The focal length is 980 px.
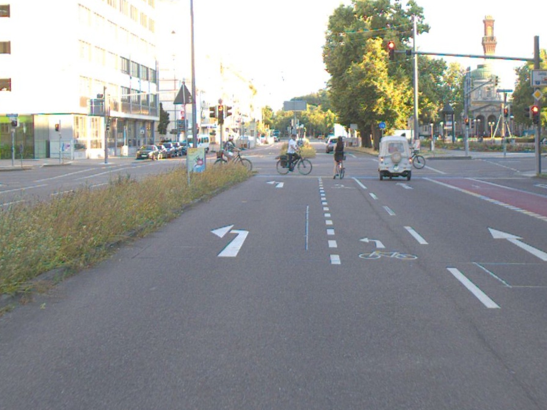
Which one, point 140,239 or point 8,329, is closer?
point 8,329

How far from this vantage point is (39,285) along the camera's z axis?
9.65 m

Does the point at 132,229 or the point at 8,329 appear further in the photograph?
the point at 132,229

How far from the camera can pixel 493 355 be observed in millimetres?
7339

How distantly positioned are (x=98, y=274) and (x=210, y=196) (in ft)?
47.2

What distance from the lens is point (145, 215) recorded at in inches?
677

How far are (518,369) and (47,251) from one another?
5.31m

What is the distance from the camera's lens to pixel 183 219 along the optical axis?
62.7 ft

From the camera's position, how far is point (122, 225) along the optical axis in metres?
14.8

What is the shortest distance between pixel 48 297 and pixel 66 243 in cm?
225

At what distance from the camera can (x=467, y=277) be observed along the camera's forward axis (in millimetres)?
11270

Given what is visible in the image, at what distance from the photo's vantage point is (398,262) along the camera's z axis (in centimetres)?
1267

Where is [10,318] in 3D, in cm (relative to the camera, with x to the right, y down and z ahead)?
(-229, 94, 869)

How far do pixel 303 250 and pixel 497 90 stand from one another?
182 feet

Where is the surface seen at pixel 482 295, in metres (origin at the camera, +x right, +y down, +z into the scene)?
(2.13, 0.87, 9.98)

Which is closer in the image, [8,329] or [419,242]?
[8,329]

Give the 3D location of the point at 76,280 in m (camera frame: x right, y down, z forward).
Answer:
(-2.18, 0.79, 10.99)

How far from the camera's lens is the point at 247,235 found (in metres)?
16.1

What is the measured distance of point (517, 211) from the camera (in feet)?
71.2

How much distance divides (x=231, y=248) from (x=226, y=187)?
54.6 feet

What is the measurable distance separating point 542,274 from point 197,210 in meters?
11.3
